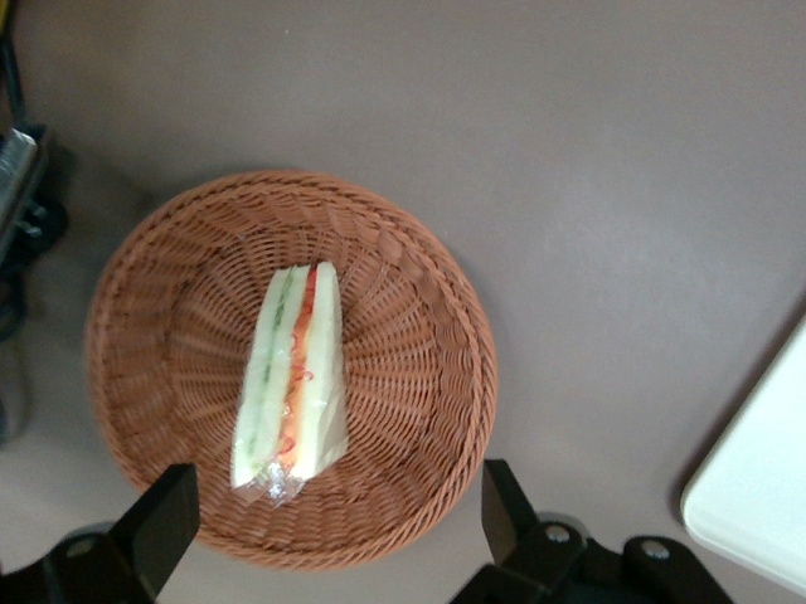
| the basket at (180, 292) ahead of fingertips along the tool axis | 0.220 m |
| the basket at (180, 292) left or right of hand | left |
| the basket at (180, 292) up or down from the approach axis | up |
